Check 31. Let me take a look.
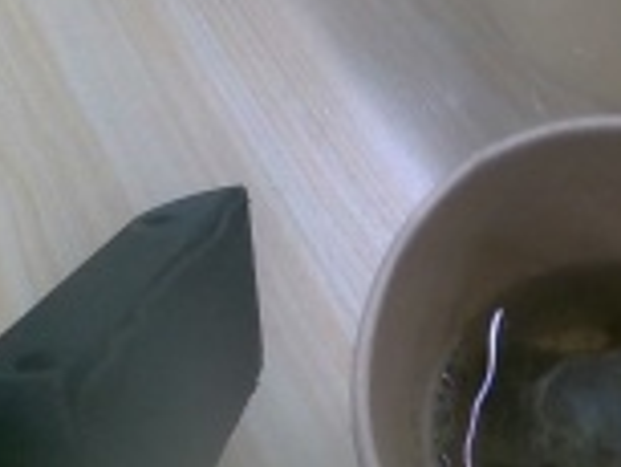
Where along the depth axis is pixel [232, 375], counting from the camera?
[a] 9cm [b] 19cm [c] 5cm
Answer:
a
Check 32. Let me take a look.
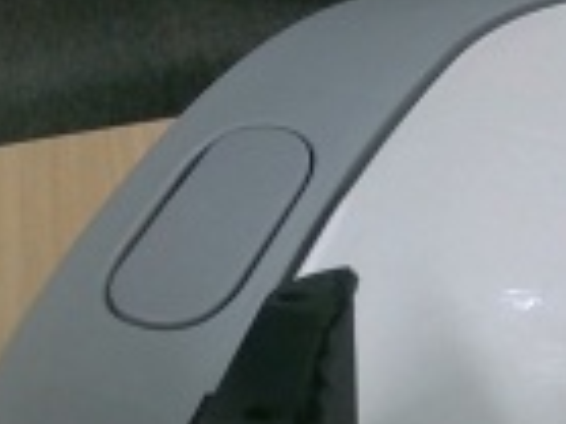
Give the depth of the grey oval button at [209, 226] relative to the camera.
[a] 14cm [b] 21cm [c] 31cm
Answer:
a
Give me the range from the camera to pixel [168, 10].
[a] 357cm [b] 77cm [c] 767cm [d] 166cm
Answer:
d
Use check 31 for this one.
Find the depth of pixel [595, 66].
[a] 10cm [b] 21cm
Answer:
b
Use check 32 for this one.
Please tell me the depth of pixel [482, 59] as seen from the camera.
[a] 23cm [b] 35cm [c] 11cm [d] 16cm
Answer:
d
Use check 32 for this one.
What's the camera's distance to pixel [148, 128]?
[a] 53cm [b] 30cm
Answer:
a
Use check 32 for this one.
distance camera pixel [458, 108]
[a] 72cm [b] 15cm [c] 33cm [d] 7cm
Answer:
b
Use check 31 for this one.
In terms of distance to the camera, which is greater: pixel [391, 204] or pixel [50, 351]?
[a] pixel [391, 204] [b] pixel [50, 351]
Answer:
a
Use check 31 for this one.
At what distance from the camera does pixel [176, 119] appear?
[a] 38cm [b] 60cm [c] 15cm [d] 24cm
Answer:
d
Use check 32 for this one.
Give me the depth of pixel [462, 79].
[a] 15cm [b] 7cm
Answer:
a
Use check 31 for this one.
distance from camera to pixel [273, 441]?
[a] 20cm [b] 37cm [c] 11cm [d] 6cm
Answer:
a
